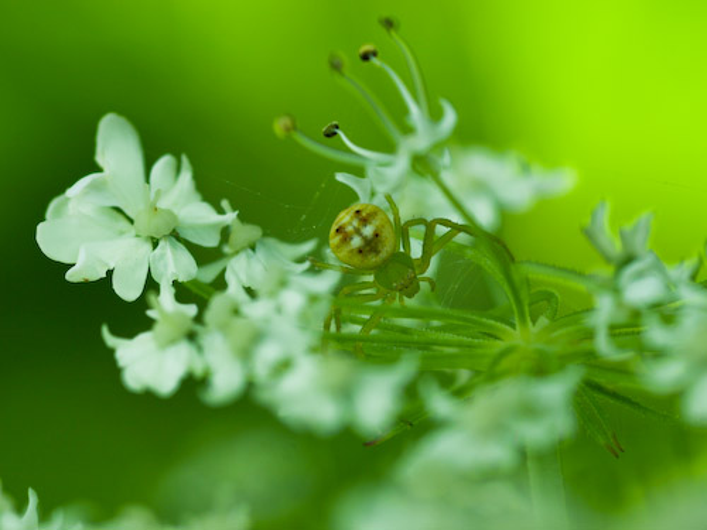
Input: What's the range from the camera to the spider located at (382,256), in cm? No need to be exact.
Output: 9
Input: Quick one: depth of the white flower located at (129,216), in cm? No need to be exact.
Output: 10
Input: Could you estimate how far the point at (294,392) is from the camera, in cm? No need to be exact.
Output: 8
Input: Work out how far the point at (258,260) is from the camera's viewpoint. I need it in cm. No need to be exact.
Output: 10
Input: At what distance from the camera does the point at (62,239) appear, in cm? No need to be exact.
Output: 9
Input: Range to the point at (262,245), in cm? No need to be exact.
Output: 10
